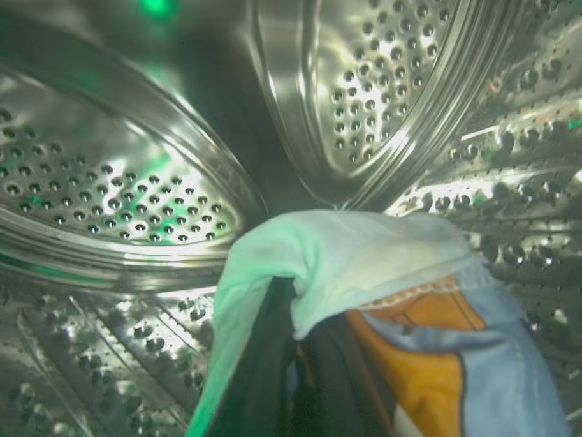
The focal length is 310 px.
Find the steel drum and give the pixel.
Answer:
(92, 182)

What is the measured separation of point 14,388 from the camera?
0.190 m

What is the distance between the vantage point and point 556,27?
0.584ft

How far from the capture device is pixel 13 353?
0.204m

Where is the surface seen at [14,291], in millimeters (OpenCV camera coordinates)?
(-206, 54, 235)

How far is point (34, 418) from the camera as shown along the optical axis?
185mm

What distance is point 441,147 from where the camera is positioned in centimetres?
25.3

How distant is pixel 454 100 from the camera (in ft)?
0.783

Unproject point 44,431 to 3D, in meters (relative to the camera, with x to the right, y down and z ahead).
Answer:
(-0.144, 0.124, 0.182)

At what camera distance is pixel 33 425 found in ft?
0.594

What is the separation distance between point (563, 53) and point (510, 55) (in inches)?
1.29

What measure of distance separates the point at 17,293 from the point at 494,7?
401 millimetres

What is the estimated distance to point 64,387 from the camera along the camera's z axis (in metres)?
0.205

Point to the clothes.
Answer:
(347,258)
